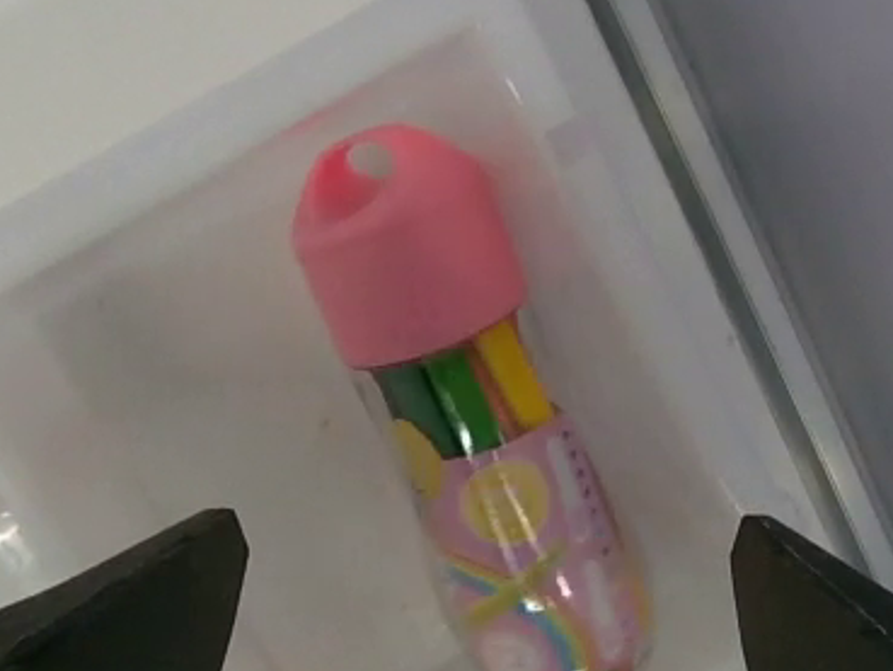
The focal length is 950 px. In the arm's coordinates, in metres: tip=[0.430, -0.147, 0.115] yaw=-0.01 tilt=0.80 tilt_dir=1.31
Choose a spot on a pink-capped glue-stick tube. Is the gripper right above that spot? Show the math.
Pink-capped glue-stick tube: at (405, 250)
Where the gripper would land: (428, 478)
Error right in the picture ≈ -0.005 m
Error up in the picture ≈ 0.047 m
Picture right, in the arm's axes = (cos(yaw), sin(yaw)) = (cos(-0.01), sin(-0.01)) = (1.000, -0.010)
Picture up, in the arm's axes = (-sin(yaw), cos(yaw)) = (0.010, 1.000)
Move = error right × picture right + error up × picture up = -0.005 × (1.000, -0.010) + 0.047 × (0.010, 1.000) = (-0.005, 0.047) m
Target = tip + move = (0.430, -0.147) + (-0.005, 0.047) = (0.425, -0.100) m
Distance to move = √((-0.005)² + 0.047²) = 0.047 m
Lined up (within 0.02 m)? 0.047 ≥ 0.02, so no
